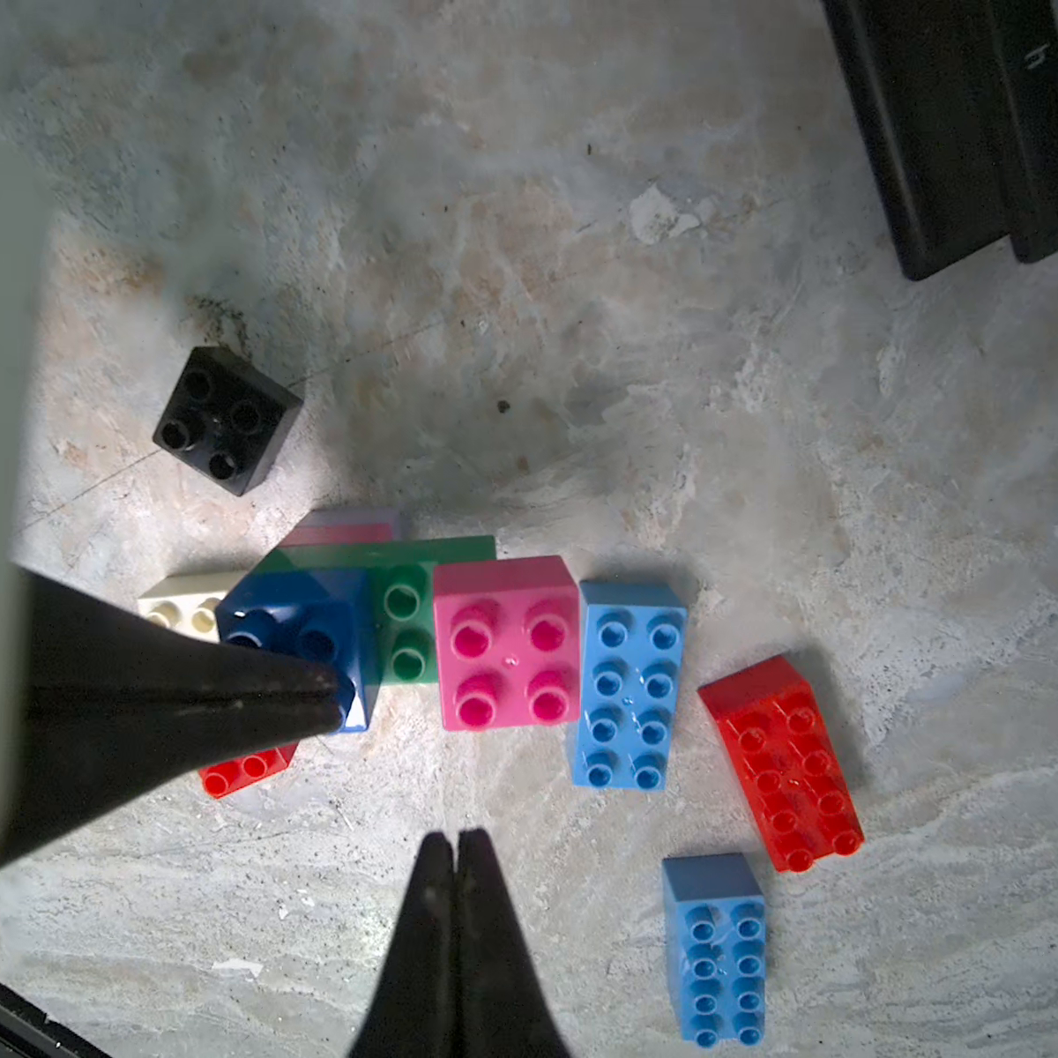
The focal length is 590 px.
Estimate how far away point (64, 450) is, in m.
0.201
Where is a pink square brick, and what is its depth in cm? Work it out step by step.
Position in the image: (507, 607)
Edge pixels: (439, 648), (578, 638)
Size in the image = √((578 - 439)² + (648 - 638)²) = 139 px
Actual size ≈ 2.9 cm
Distance = focal length · actual size / size in the image = 590 · 2.9 / 139 = 12.3 cm
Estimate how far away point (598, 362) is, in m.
0.188
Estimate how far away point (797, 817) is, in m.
0.198
